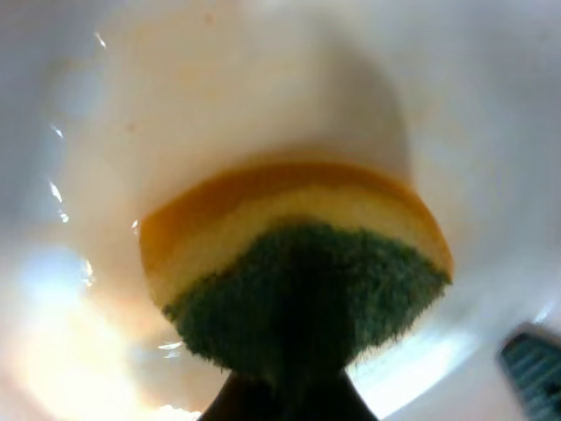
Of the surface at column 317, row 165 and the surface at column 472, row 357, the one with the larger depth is the surface at column 472, row 357.
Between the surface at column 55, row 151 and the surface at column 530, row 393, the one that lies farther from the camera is the surface at column 530, row 393.
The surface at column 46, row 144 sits 7 cm from the camera.
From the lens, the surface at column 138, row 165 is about 8 cm away.
